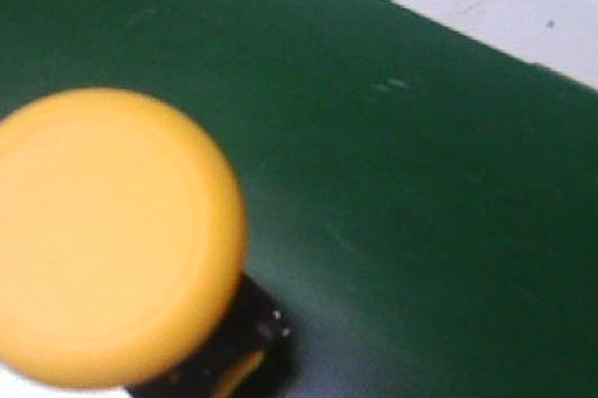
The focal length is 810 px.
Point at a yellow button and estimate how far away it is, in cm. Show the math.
Location: (96, 222)
Opposite edges: (94, 90), (94, 387)
Apparent size = 387 - 90 = 297 px
True size ≈ 3.8 cm
Distance from the camera = focal length × true size / apparent size = 810 × 3.8 / 297 = 10.4 cm
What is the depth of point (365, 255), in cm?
17.3
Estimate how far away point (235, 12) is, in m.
0.19
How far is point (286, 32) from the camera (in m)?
0.19
